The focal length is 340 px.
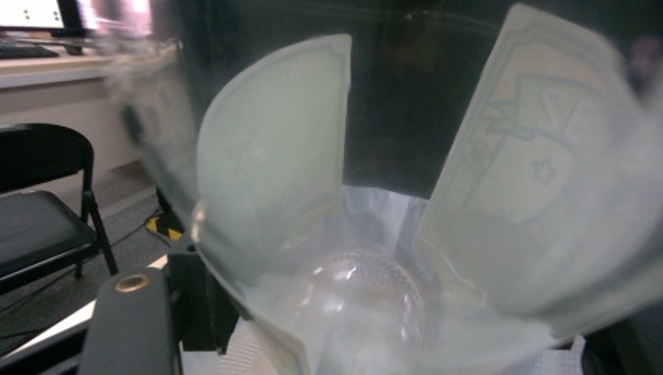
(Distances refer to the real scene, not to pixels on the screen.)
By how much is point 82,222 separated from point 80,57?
2.925 ft

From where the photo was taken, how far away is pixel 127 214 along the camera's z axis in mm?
1741

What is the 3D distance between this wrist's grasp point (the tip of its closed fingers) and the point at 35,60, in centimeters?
175.4

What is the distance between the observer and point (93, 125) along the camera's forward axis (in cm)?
156.4

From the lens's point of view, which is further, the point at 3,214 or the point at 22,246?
the point at 3,214

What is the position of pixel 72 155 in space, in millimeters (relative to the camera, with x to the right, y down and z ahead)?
(-638, -80, 829)

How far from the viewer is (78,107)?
1.475 metres

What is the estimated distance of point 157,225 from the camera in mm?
1645

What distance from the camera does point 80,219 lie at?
1013mm

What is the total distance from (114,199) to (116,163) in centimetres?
21.0

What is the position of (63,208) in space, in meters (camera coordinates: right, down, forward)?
(-0.827, 0.064, 1.037)

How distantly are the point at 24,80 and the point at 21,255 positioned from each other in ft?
2.600

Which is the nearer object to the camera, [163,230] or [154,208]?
[163,230]

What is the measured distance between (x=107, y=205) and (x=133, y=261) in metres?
0.499

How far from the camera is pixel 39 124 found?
0.722 meters

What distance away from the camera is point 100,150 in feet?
5.410

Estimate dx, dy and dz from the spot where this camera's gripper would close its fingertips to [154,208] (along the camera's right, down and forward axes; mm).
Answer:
(-963, 105, 1700)

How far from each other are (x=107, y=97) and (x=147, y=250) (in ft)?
2.432

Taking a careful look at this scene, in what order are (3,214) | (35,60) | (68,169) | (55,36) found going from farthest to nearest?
(55,36), (35,60), (3,214), (68,169)

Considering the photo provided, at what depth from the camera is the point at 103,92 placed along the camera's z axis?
155.1 centimetres

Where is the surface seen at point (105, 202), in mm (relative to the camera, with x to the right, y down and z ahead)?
(-1203, 78, 1792)

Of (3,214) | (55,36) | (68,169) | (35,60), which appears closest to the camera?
(68,169)

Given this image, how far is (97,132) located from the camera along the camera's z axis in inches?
62.82

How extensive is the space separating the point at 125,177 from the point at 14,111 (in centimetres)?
74.2

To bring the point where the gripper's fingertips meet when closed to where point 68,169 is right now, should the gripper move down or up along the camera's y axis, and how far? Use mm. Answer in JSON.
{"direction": "up", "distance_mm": 53}

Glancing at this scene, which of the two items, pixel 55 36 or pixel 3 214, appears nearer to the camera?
pixel 3 214
